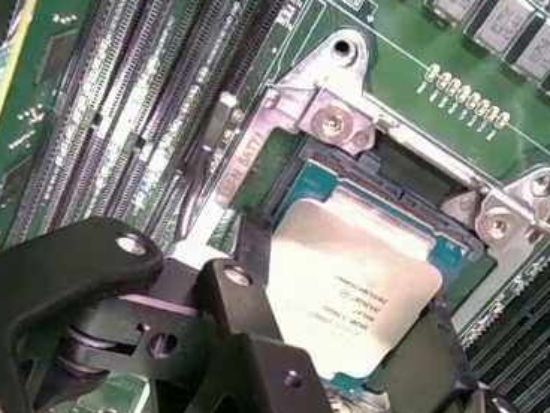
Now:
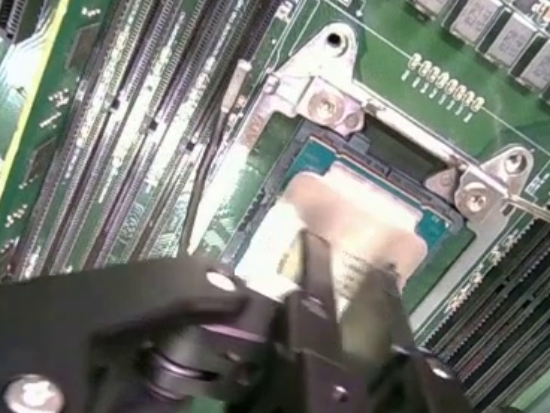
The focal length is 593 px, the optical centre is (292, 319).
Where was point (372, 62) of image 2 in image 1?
[385, 73]
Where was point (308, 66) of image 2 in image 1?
[313, 77]
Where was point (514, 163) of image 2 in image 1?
[542, 186]
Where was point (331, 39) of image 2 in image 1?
[338, 47]
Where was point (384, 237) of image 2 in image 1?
[394, 266]
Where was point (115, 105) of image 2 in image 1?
[97, 121]
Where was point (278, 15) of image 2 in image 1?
[279, 21]
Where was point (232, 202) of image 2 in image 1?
[227, 228]
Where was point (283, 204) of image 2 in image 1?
[281, 234]
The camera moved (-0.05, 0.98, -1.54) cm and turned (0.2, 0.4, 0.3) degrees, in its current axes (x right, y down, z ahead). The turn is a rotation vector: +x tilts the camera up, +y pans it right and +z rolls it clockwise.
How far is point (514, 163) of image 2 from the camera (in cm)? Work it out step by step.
Match in image 1: (542, 186)
Lens distortion: small
With the camera's turn undone = (542, 186) rotated by (-0.2, -0.4, -0.3) degrees = (536, 187)
Disparity in y = 187 - 163 = 24 px
Pixels from centre = 187 - 319 = -132 px
Depth = (focal length * move down - pixels from centre * move ahead) / disparity = (593 * 0.98 - (-132) * (-1.54)) / 24 = (581.14 - 203.28) / 24 = 377.86 / 24 = 15.7 cm
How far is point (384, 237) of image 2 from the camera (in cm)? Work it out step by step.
Match in image 1: (394, 266)
Lens distortion: small
With the camera's turn undone = (394, 266) rotated by (-0.2, -0.4, -0.3) degrees = (389, 268)
Disparity in y = 268 - 237 = 31 px
Pixels from centre = 268 - 319 = -51 px
Depth = (focal length * move down - pixels from centre * move ahead) / disparity = (593 * 0.98 - (-51) * (-1.54)) / 31 = (581.14 - 78.54) / 31 = 502.6 / 31 = 16.2 cm
